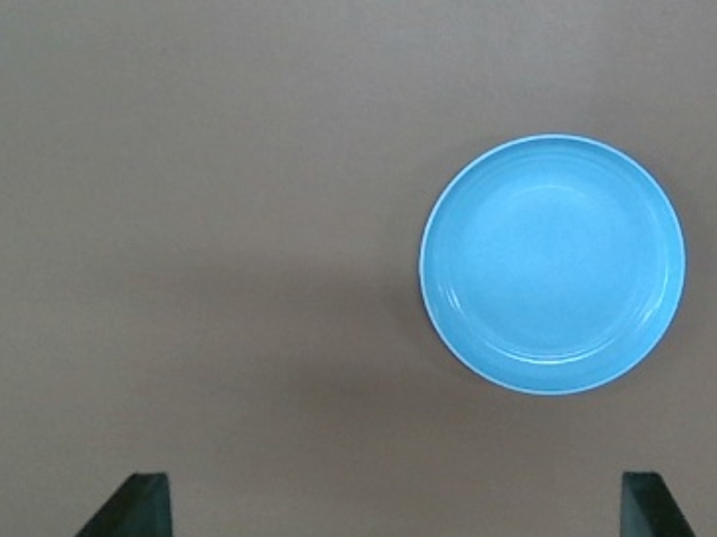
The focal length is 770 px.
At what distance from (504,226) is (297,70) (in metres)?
0.196

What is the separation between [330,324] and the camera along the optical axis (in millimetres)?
609

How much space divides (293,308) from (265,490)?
0.151 m

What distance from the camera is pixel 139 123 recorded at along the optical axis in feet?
1.945

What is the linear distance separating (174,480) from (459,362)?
9.71 inches

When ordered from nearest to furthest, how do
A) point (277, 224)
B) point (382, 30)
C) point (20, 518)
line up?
point (382, 30) → point (277, 224) → point (20, 518)

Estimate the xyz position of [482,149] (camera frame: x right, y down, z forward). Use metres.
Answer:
(0.095, -0.091, 0.570)

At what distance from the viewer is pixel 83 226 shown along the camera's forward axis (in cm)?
61.3

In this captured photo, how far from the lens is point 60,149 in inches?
23.74

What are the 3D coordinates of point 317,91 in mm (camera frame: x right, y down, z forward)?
(-31, -133, 574)

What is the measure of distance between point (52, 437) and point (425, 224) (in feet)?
1.123

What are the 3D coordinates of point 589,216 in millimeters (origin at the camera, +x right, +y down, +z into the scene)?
(176, -40, 567)

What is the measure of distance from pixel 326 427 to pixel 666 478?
0.276 m

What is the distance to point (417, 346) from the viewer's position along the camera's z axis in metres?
0.605

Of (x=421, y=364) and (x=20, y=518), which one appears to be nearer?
(x=421, y=364)

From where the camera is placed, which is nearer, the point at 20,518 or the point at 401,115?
the point at 401,115

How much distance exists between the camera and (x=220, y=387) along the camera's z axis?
2.060 feet

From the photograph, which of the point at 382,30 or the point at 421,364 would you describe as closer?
the point at 382,30

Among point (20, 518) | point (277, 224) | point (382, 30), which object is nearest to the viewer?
point (382, 30)

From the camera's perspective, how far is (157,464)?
645 millimetres

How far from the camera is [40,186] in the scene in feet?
2.003

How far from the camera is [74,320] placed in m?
0.629

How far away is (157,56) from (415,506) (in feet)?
1.329
